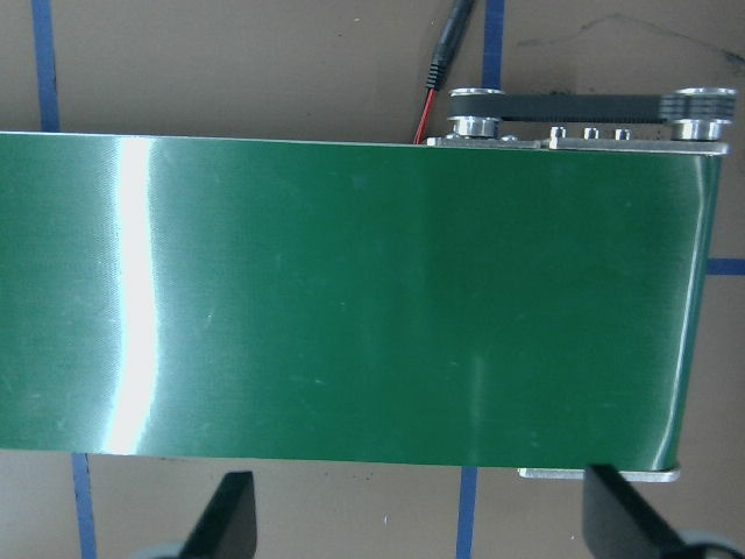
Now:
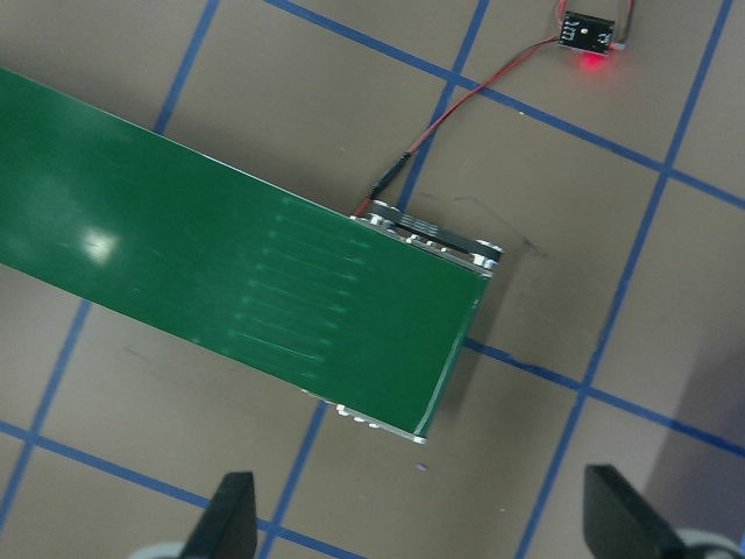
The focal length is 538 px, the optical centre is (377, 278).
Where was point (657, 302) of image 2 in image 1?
out of view
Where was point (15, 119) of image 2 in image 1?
out of view
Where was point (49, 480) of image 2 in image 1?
out of view
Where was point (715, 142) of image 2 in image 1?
out of view
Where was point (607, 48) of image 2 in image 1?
out of view
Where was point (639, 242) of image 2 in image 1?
out of view
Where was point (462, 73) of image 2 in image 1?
out of view
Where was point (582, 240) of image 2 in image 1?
out of view
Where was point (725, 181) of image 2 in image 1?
out of view
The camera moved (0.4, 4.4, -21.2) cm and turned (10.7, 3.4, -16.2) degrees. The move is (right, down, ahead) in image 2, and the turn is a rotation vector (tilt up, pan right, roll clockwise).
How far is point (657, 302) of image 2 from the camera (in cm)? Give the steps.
Match in image 1: out of view, so can't triangulate
Depth by eye ≈ 53.0 cm
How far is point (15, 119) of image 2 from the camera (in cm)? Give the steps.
Match in image 1: out of view, so can't triangulate
Depth by eye ≈ 44.1 cm
